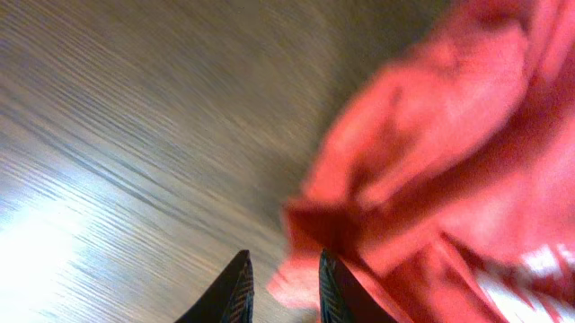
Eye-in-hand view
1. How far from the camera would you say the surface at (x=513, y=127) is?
Roughly 5.1 inches.
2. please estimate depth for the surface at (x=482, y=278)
About 5.5 inches.
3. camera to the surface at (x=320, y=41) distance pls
Roughly 5.4 inches.
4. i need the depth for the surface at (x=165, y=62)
I'd estimate 5.6 inches.
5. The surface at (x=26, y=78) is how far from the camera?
5.8 inches, roughly.
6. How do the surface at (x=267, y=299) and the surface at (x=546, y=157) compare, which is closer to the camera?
The surface at (x=546, y=157), by the look of it.
